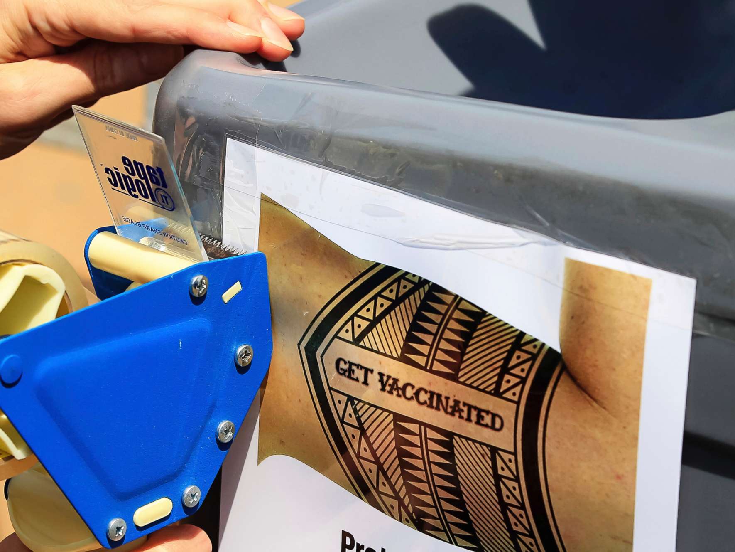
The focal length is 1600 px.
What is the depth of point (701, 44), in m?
0.90
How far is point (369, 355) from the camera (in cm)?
71.6
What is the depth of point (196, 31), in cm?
77.5
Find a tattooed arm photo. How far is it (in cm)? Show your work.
Location: (459, 403)
Opposite edges: (274, 319), (633, 480)
Size in the image = sqrt((633 - 274)^2 + (480 - 319)^2) = 393 px
Real size ≈ 17.1 cm
Depth = focal length * real size / size in the image = 1600 * 17.1 / 393 = 69.6 cm
